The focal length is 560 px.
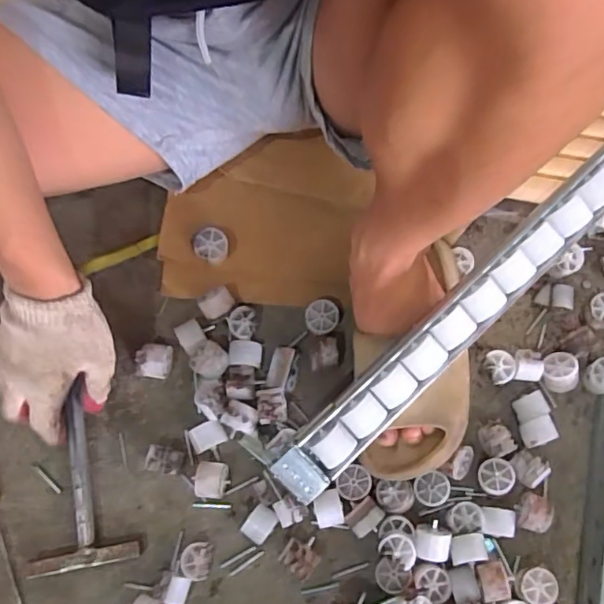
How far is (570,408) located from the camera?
0.569 m

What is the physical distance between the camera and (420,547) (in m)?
0.499

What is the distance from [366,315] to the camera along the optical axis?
1.704 feet

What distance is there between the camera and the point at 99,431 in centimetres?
58.0

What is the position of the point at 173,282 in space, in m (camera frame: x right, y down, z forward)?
(-0.135, -0.015, 0.623)

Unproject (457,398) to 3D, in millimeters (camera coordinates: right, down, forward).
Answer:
(148, 94, 515)

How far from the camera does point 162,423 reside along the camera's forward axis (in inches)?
22.92

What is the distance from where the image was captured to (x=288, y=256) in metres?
0.632

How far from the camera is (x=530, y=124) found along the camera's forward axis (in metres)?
0.263

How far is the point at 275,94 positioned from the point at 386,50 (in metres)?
0.220

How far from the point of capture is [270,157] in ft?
2.123

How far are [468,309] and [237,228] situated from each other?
27.7 cm

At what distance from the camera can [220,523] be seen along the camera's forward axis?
549 mm

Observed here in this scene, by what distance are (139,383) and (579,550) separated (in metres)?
0.477

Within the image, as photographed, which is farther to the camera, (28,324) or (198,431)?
(198,431)

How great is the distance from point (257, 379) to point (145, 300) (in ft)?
0.494

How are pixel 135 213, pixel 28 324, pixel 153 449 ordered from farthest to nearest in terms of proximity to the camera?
pixel 135 213, pixel 153 449, pixel 28 324

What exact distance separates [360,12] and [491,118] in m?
0.101

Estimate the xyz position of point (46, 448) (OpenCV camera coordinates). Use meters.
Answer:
(-0.257, 0.153, 0.572)

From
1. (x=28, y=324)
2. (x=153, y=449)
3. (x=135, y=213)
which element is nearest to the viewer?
(x=28, y=324)

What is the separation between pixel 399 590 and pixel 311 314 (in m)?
0.284

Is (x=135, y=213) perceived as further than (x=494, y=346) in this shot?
Yes

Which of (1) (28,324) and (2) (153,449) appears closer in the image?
(1) (28,324)
